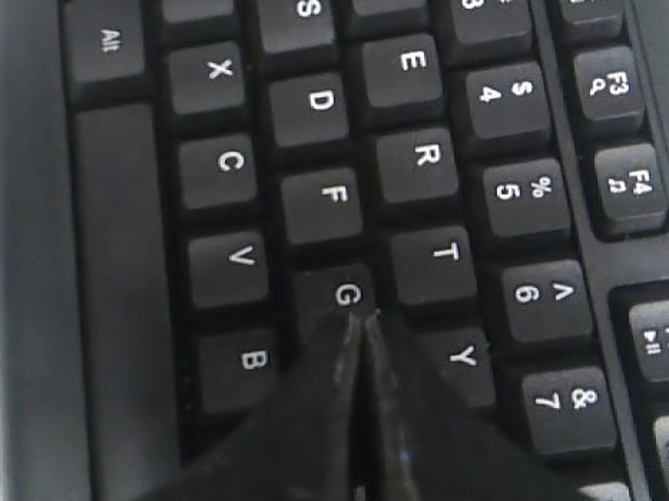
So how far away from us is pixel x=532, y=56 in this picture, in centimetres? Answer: roughly 13.4 centimeters
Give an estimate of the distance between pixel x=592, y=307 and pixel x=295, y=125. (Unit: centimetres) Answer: roughly 6.4 centimeters
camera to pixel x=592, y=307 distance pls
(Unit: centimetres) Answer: roughly 12.7 centimeters
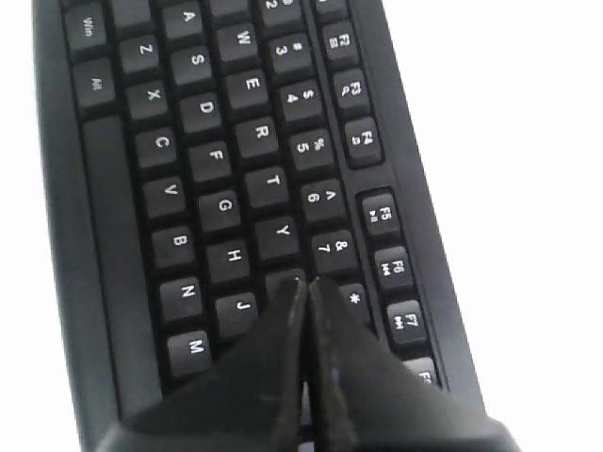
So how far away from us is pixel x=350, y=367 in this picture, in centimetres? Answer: roughly 7.3 centimeters
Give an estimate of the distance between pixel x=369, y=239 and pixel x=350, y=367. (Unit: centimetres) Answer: roughly 9.2 centimeters
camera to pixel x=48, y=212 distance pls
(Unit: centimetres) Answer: roughly 18.3 centimeters
